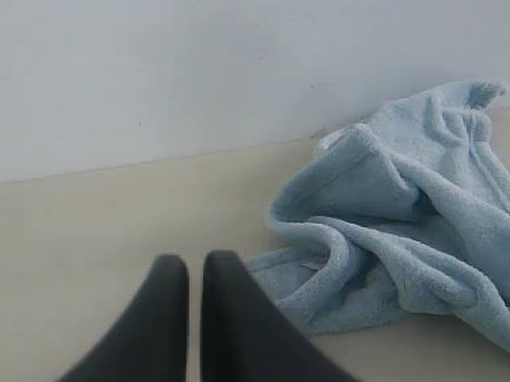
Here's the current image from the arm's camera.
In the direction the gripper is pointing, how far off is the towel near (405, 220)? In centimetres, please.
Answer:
~37.7 cm.
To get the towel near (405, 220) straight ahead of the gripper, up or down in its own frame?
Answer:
Down.
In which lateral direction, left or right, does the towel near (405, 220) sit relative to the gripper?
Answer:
Right.
